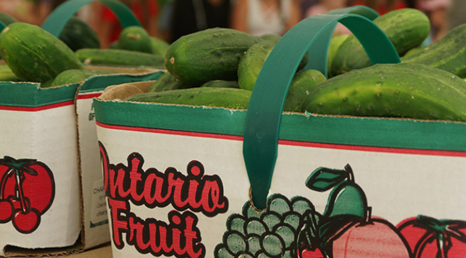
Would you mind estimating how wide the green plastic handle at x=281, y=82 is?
2.3 cm

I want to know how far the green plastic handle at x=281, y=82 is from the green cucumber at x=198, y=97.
9.2 cm

